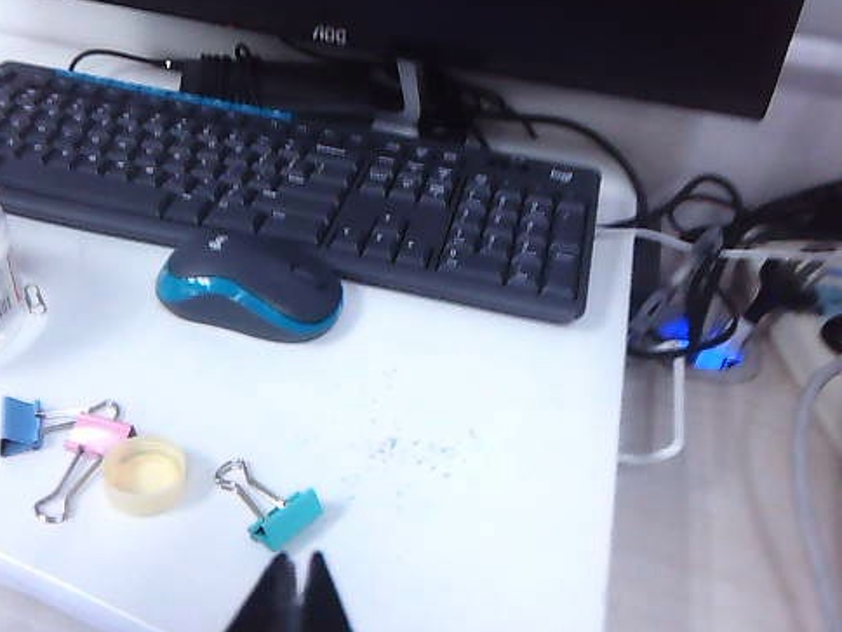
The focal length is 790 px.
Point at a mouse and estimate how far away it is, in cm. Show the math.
Pixel: (247, 284)
Edge pixels: (164, 263), (341, 307)
Apparent size = √((341 - 164)² + (307 - 263)²) = 182 px
True size ≈ 9.4 cm
Depth = focal length × true size / apparent size = 790 × 9.4 / 182 = 40.8 cm
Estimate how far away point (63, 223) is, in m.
0.473
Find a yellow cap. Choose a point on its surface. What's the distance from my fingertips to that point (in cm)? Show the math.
Where the fingertips would meet: at (304, 563), depth ≈ 9.6 cm
Yellow cap: at (143, 474), depth ≈ 32.4 cm
Forward = object depth - fingertip depth = 32.4 - 9.6 = 22.8 cm
Right of the fingertips ≈ -8.7 cm
Down from the fingertips ≈ 5.2 cm
Straight-line distance = √(forward² + right² + down²) = √(22.8² + (-8.7)² + 5.2²) = 25.0 cm
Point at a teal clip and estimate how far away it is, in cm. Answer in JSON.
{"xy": [280, 509], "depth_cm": 30.4}
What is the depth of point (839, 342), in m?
0.465
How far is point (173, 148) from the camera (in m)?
0.509
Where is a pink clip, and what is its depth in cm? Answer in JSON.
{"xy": [98, 434], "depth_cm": 33.7}
